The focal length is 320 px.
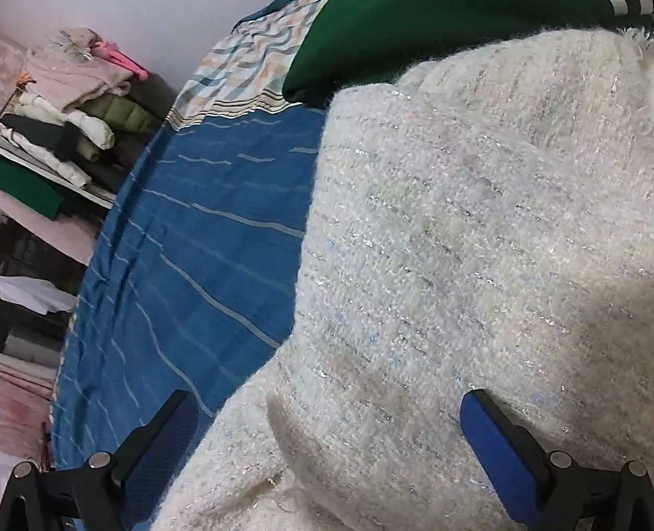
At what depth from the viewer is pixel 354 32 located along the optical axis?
196mm

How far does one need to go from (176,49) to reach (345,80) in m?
1.42

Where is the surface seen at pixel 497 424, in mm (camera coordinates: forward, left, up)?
(78, -52, -47)

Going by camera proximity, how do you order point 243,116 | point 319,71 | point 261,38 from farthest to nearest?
1. point 261,38
2. point 243,116
3. point 319,71

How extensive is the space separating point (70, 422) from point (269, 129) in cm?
54.0

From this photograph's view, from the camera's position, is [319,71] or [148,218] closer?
[319,71]

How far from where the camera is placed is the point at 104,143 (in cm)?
106.5

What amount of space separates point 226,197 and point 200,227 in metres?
0.04

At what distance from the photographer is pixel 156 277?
322 mm

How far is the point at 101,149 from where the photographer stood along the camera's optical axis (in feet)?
3.63

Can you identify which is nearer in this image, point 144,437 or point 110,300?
point 144,437

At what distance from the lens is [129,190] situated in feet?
1.78

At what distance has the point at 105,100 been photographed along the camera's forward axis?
3.405 feet

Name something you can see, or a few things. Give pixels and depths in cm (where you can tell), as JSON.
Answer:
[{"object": "fuzzy white knit garment", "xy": [481, 284]}, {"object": "blue striped bedsheet", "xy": [200, 257], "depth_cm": 27.2}]

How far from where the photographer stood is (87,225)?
3.901 ft

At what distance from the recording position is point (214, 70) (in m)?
0.67

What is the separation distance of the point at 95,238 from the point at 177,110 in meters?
0.99

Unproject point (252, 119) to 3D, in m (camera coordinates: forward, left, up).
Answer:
(0.358, 0.090, 0.181)
